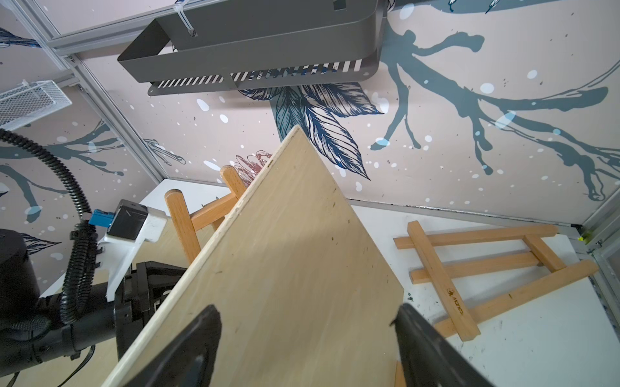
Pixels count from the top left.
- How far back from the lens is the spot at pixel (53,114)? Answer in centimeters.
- 57.3 cm.
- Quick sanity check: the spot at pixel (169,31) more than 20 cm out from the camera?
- Yes.
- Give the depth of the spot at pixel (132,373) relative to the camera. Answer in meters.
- 0.096 m.
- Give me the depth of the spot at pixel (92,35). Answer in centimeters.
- 47.8 cm.
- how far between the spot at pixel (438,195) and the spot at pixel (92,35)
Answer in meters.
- 0.847 m.
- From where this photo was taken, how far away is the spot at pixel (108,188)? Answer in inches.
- 27.7 in.
